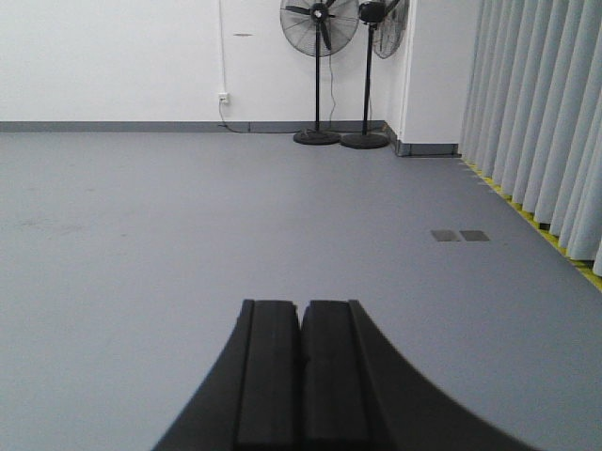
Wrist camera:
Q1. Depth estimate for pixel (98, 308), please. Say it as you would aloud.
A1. Five feet.

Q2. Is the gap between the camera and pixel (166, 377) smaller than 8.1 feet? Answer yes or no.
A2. Yes.

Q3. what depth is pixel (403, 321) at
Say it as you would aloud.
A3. Five feet.

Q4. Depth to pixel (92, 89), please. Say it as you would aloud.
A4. Thirteen feet.

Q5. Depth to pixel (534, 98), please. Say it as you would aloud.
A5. Seven feet.

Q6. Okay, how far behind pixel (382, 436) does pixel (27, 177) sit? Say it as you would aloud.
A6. Nine feet.

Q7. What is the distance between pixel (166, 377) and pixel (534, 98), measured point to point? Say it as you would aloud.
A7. Seven feet.

